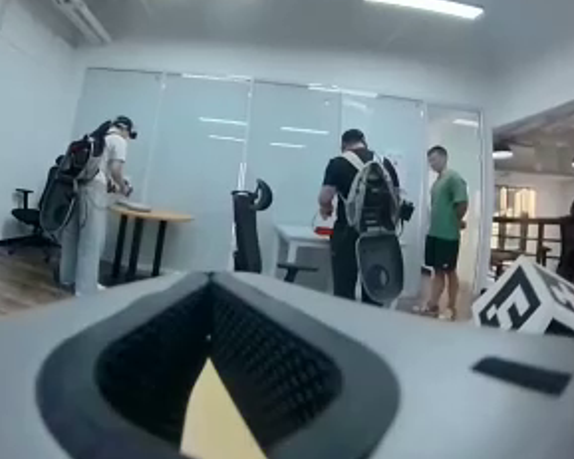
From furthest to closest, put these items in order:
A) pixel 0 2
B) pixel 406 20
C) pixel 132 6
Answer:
pixel 406 20 → pixel 132 6 → pixel 0 2

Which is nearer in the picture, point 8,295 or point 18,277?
point 8,295

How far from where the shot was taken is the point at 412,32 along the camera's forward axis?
3261mm

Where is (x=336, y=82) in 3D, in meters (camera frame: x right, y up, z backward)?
(0.636, 1.623, -3.199)

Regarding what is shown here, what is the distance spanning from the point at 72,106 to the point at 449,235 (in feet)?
14.17

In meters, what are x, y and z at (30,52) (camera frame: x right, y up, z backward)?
(-2.505, 1.620, -1.869)

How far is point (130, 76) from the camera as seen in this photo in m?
2.80

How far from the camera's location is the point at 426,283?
3579mm

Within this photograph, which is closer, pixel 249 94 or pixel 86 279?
pixel 86 279

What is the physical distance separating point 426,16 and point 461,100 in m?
1.17

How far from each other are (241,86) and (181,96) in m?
0.70

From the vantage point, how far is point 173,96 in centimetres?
291.6

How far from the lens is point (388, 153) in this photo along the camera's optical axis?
3.38 metres

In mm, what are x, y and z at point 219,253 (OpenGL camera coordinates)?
(-706, -273, -3239)

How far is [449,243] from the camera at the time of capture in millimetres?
2839

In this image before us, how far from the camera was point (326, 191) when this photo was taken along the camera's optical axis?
7.058 feet

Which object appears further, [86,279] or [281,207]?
[281,207]

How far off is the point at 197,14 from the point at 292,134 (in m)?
1.88

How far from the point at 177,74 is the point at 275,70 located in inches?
44.93

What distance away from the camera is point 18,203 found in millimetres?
2354

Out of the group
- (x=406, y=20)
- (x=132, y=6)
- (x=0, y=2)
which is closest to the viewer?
(x=0, y=2)

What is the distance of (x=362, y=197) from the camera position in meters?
1.90

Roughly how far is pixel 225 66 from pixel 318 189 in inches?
68.63
